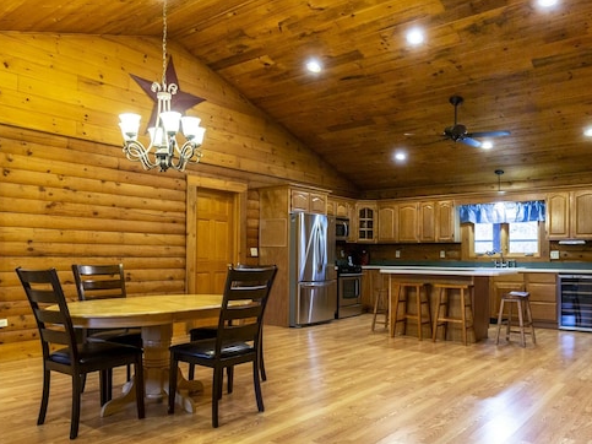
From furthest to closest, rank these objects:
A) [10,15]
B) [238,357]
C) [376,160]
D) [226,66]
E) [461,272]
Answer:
1. [376,160]
2. [226,66]
3. [461,272]
4. [10,15]
5. [238,357]

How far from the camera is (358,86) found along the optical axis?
22.2 feet

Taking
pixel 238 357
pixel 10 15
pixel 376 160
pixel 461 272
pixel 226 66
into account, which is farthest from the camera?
pixel 376 160

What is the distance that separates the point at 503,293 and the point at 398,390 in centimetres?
444

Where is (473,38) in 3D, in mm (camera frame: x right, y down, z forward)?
(1943, -2002, 5444)

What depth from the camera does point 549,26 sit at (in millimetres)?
5091

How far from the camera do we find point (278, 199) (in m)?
7.52

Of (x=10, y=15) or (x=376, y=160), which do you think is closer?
(x=10, y=15)

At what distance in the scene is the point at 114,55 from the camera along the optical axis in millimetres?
6002

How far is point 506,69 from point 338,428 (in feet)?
15.2

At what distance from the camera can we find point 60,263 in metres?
5.54

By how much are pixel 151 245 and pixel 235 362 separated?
3.45 meters

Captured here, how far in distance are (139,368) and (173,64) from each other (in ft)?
14.7

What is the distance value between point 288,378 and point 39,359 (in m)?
2.62

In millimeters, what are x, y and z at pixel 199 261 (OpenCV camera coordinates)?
(-1324, 546, 7029)

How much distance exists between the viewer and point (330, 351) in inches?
220

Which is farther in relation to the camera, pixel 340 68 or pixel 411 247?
pixel 411 247

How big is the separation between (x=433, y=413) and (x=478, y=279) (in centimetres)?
308

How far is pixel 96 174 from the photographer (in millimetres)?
5844

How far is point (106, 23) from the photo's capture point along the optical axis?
5540 millimetres

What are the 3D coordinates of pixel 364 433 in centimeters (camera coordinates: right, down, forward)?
(42, 128, 305)

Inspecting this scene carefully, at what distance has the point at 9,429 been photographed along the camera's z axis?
3.14 meters

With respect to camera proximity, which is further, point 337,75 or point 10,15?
point 337,75
